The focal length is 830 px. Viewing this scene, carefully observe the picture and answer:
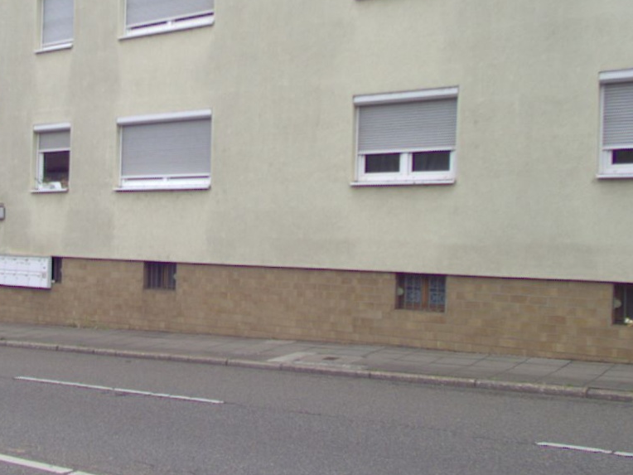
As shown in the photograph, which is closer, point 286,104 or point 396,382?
point 396,382

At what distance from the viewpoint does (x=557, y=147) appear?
1236 centimetres

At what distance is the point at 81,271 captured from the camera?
16.2 meters

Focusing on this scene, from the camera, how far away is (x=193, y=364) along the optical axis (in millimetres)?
12034

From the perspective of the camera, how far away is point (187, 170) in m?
15.2

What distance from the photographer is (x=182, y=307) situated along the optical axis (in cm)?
1505

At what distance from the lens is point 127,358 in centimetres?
1279

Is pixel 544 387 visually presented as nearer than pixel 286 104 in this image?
Yes

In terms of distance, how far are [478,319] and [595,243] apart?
72.7 inches

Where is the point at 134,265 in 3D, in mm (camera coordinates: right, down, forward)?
(-3448, 527, 15581)

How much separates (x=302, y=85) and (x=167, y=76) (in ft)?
9.21

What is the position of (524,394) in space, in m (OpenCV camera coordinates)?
(2.26, 1.72, 10.10)

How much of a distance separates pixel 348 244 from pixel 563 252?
3.09m

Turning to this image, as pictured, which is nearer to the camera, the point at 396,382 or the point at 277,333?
the point at 396,382

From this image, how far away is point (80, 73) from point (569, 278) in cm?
972

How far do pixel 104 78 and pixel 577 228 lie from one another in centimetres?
888

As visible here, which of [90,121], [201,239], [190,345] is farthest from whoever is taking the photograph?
[90,121]

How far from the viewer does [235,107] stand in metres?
14.6

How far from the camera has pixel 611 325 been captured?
39.6 feet

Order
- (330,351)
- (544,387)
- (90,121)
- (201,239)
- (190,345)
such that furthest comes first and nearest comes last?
1. (90,121)
2. (201,239)
3. (190,345)
4. (330,351)
5. (544,387)

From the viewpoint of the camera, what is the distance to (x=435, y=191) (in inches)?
514

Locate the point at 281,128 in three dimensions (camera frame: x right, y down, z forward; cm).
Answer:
(-61, -179, 1419)

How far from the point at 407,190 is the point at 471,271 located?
1.52m
